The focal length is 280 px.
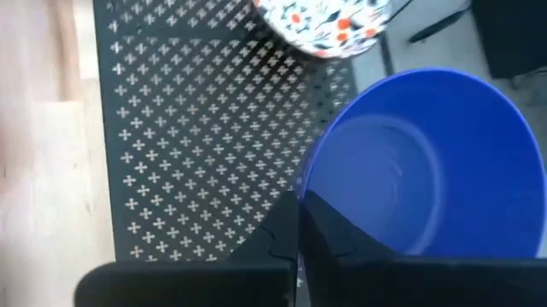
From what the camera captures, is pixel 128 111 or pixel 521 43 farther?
pixel 521 43

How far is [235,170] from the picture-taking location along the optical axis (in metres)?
0.21

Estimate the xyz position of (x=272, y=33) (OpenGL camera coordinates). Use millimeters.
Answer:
(0, 104, -237)

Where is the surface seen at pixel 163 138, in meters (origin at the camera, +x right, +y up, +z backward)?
(-0.075, 0.011, -0.194)

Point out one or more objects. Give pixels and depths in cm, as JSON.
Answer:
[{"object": "solid blue bowl", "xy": [419, 162], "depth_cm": 14.9}]

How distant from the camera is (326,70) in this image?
25.0 centimetres

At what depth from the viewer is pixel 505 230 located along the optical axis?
131 mm

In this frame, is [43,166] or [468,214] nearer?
[468,214]

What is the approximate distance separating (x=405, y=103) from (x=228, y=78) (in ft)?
0.44

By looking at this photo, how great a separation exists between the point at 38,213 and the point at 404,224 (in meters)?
0.33

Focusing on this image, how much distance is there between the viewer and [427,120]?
0.14 meters

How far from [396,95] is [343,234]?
0.278 ft

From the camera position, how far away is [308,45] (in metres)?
0.23

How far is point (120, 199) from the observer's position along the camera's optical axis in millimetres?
179

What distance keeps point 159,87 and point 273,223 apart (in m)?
0.16

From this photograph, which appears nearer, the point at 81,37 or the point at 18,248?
the point at 18,248

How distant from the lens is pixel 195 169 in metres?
0.20

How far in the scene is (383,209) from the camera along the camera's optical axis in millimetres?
146
